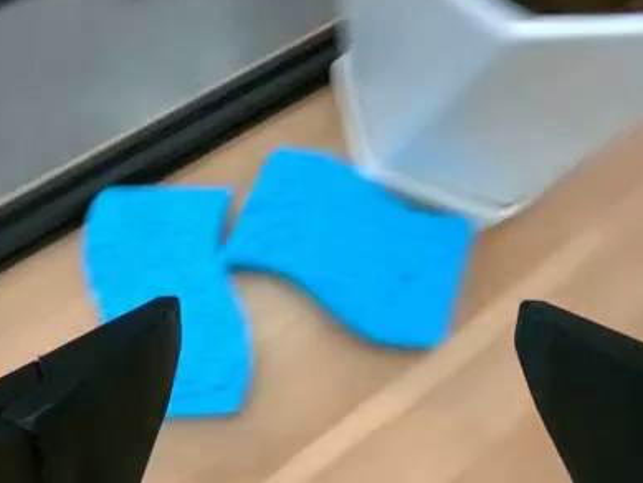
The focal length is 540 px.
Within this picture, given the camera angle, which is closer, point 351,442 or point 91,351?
point 91,351

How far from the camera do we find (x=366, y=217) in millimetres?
266

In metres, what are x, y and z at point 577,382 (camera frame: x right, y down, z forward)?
(0.038, 0.021, 0.082)

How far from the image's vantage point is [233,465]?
231 mm

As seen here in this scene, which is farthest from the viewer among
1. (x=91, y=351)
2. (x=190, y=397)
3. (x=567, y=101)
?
(x=190, y=397)

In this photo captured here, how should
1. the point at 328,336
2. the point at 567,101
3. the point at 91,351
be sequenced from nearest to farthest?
the point at 91,351
the point at 567,101
the point at 328,336

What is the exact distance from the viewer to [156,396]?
91 mm

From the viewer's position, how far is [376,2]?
0.208 m

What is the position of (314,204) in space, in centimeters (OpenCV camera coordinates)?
(-0.4, -1.9, 26.8)

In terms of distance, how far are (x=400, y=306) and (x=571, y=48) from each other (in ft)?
0.429

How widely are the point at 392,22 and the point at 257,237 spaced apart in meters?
0.114

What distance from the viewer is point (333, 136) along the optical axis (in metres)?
0.304

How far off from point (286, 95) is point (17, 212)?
154 millimetres

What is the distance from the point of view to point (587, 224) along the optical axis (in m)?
0.304

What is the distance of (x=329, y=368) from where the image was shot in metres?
0.254

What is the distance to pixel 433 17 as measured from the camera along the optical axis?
0.176 m

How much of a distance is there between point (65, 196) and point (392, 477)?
0.204 metres

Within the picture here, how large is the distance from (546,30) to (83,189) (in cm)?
21.3

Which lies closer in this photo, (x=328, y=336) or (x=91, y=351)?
(x=91, y=351)

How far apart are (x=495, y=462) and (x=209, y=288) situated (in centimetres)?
15.0

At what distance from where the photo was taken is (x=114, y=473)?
2.97 inches

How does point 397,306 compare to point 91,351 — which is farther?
point 397,306

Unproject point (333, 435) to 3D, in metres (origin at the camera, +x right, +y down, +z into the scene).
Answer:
(0.005, 0.087, 0.242)
